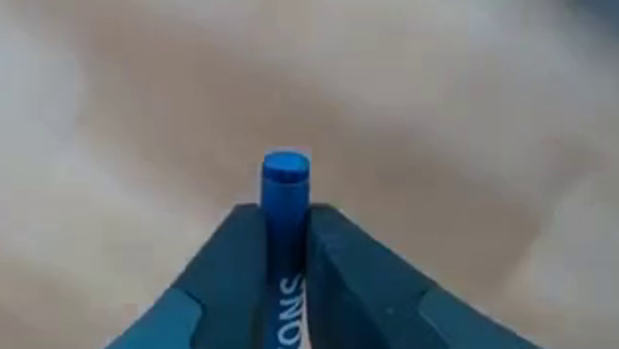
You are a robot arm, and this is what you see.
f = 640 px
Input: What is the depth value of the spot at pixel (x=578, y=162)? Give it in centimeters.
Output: 25.3 centimeters, roughly.
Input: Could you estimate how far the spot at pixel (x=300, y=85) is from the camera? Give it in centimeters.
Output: Around 23.8 centimeters.
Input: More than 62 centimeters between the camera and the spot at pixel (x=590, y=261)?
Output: no
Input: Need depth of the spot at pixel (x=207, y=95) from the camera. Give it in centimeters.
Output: I'd estimate 23.4 centimeters.
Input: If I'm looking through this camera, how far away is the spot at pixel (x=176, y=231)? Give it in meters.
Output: Somewhere near 0.240 meters.
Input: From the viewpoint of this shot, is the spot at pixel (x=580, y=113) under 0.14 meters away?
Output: no
